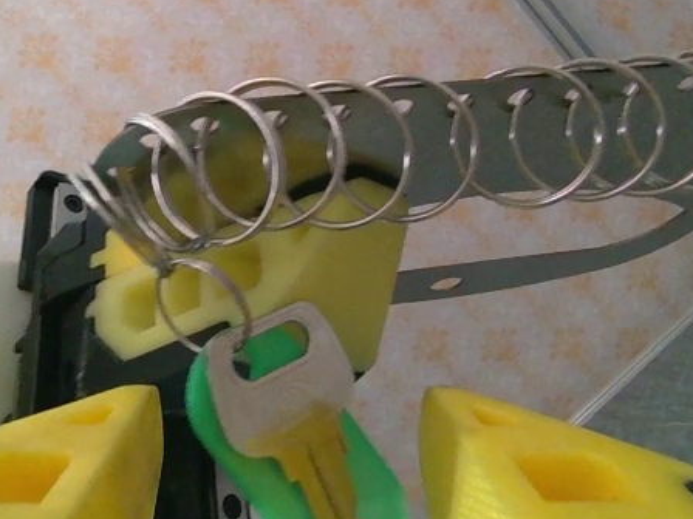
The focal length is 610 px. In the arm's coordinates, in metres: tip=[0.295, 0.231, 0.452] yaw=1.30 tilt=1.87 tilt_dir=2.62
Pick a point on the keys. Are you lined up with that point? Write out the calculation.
Keys: pixel (308, 414)
Spot straight below the gripper: (293, 413)
Offset right in the picture ≈ 0.001 m
Offset up in the picture ≈ 0.000 m
Picture right, in the arm's axes = (cos(yaw), sin(yaw)) = (cos(1.30), sin(1.30)) = (0.267, 0.964)
Picture up, in the arm's axes = (-sin(yaw), cos(yaw)) = (-0.964, 0.267)
Move = offset right * picture right + offset up * picture up = 0.001 * (0.267, 0.964) + 0.000 * (-0.964, 0.267) = (0.000, 0.001) m
Goal = tip + move = (0.295, 0.231) + (0.000, 0.001) = (0.295, 0.232) m
Length of the move = sqrt(0.000^2 + 0.001^2) = 0.001 m
Lined up (within 0.02 m)? 0.001 < 0.02, so yes
